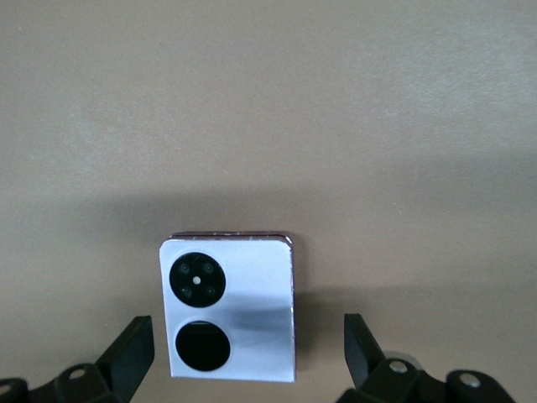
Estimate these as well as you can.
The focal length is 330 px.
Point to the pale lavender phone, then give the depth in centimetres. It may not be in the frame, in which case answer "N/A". x=228, y=311, 17 centimeters
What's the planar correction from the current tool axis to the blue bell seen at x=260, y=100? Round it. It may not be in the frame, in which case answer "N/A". N/A
